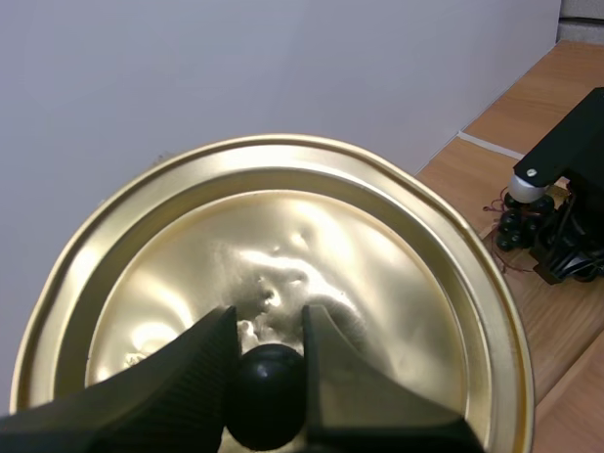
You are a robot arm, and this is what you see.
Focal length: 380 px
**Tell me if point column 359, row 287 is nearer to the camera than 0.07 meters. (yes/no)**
No

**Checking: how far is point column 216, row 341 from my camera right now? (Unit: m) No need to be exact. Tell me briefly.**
Looks like 0.10 meters.

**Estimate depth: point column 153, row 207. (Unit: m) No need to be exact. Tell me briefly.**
The camera is 0.15 meters from point column 153, row 207.

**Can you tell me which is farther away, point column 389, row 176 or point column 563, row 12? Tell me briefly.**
That's point column 563, row 12.

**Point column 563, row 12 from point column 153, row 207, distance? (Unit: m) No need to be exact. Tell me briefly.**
Just about 0.75 meters.

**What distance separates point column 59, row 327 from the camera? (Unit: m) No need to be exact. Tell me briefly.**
Roughly 0.14 meters.

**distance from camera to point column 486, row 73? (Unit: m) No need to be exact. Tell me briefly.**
Point column 486, row 73 sits about 0.55 meters away.

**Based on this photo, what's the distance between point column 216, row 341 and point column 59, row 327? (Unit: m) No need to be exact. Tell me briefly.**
Around 0.08 meters, point to point.

